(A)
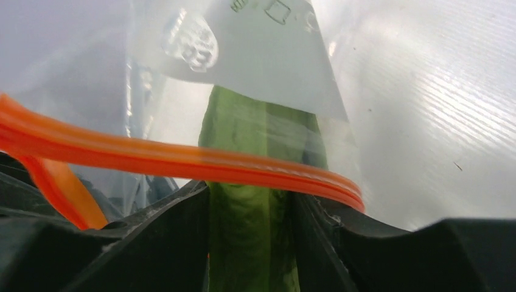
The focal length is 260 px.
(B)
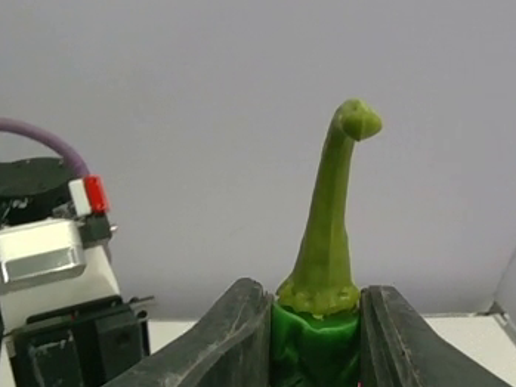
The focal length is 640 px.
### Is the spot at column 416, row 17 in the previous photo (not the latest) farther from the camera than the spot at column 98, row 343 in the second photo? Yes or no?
No.

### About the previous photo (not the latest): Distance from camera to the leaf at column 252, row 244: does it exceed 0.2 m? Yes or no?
No.

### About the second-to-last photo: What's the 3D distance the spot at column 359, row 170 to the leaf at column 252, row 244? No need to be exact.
Approx. 0.19 m.

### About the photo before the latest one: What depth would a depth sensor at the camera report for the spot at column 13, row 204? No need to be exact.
Approx. 0.13 m.

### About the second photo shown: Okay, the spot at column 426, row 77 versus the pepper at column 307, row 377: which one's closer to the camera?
The pepper at column 307, row 377.

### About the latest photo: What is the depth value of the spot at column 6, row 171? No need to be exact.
Approx. 0.39 m.

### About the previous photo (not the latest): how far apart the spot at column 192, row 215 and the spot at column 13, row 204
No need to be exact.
Approx. 0.10 m.

